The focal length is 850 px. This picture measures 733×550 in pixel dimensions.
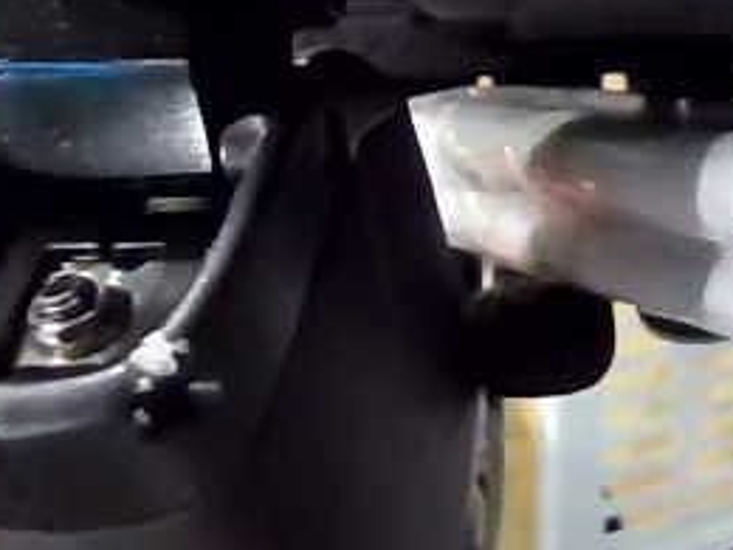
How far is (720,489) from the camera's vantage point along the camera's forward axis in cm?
30.1

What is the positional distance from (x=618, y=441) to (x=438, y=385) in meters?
0.230

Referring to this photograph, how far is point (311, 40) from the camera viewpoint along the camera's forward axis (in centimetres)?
8.1

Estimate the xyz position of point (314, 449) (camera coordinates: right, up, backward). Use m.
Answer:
(-0.003, -0.012, -0.065)

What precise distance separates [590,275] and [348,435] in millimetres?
28

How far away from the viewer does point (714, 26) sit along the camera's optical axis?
0.197 feet

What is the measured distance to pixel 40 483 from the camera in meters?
0.058

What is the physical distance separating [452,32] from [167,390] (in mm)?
44

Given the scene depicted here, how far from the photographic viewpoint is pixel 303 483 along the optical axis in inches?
2.54

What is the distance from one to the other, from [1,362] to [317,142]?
25 millimetres

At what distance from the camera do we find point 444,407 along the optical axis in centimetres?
8.1

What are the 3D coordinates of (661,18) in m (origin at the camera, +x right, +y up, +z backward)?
(0.022, 0.019, -0.059)

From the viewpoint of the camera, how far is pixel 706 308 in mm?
71

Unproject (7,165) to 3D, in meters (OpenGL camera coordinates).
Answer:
(-0.026, 0.008, -0.068)

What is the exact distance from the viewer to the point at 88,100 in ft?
0.208

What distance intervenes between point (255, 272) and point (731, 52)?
46mm

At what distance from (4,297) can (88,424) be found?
16mm

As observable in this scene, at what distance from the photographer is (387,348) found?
7.2 centimetres
